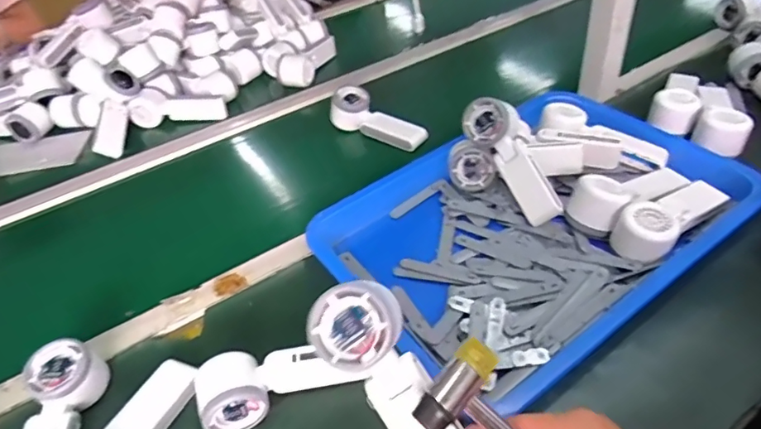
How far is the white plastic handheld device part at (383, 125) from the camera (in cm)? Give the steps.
Endpoints: (331, 96), (415, 150)
Physical size ≈ 15.5 cm
Apparent size = √((415 - 331)² + (150 - 96)²) = 100 px
Focal length ≈ 500 px
Depth = focal length × physical size / apparent size = 500 × 15.5 / 100 = 77.5 cm
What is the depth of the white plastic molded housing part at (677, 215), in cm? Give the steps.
Endpoints: (617, 254), (703, 180)
Physical size ≈ 12.4 cm
Apparent size = √((703 - 617)² + (254 - 180)²) = 113 px
Depth = focal length × physical size / apparent size = 500 × 12.4 / 113 = 54.9 cm
